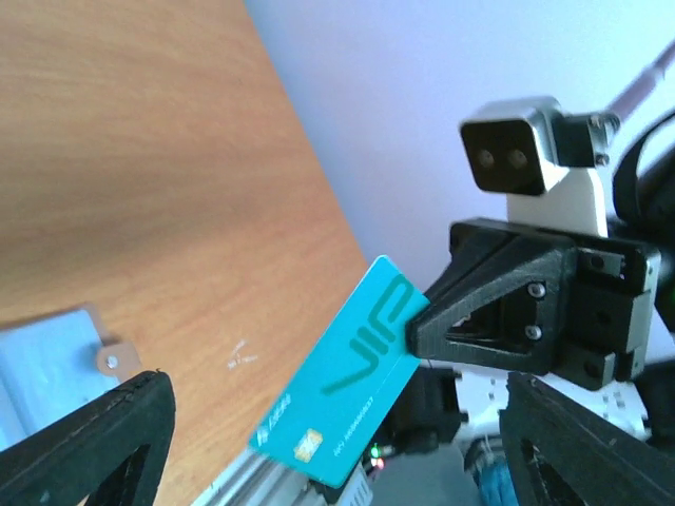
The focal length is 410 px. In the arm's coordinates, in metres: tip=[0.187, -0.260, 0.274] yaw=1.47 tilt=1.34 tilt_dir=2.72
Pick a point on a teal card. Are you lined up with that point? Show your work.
Teal card: pixel (320, 426)
Where the gripper would land if it went straight down: left of the picture
Offset right in the picture: about 0.050 m
Offset up in the picture: about 0.015 m
Picture right, in the arm's axes = (cos(yaw), sin(yaw)) = (cos(1.47), sin(1.47)) = (0.101, 0.995)
Picture up, in the arm's axes = (-sin(yaw), cos(yaw)) = (-0.995, 0.101)
Move = offset right * picture right + offset up * picture up = 0.050 * (0.101, 0.995) + 0.015 * (-0.995, 0.101) = (-0.010, 0.051) m
Goal = tip + move = (0.187, -0.260) + (-0.010, 0.051) = (0.177, -0.209) m
Distance to move = sqrt((-0.010)^2 + 0.051^2) = 0.052 m
Lined up (within 0.02 m)? 0.052 >= 0.02, so no
